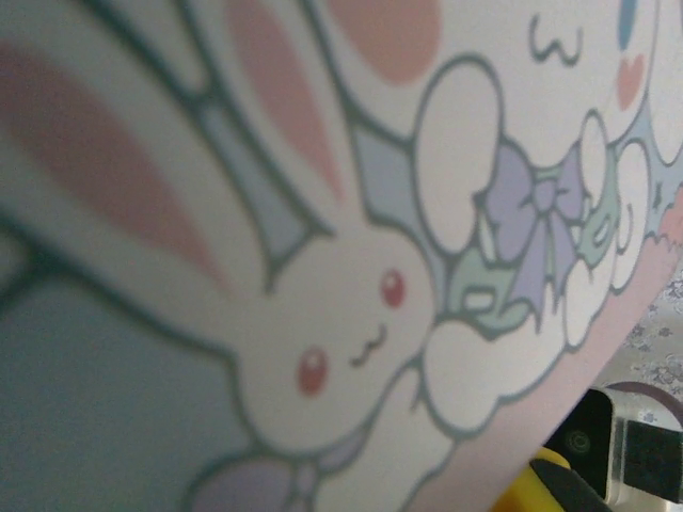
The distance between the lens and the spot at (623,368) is 573mm.
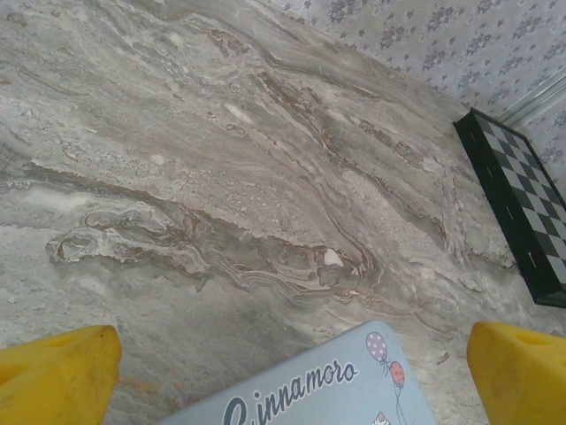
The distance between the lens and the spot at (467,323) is 383mm.
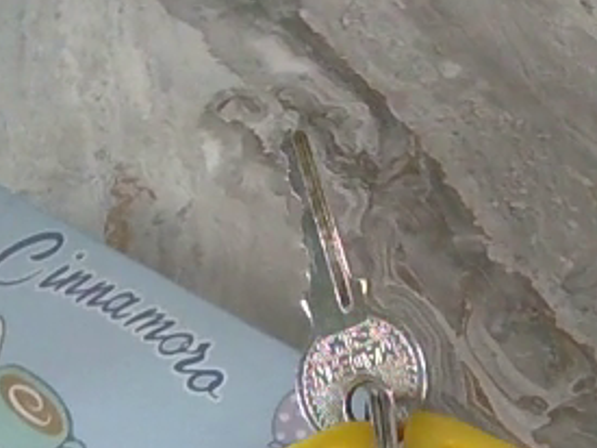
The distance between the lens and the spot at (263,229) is 345mm.
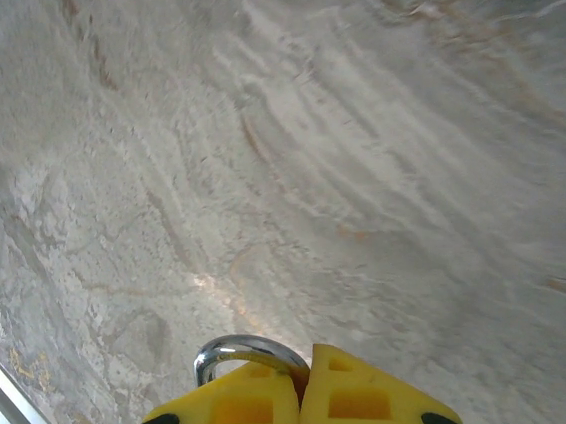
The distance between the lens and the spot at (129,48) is 202mm.
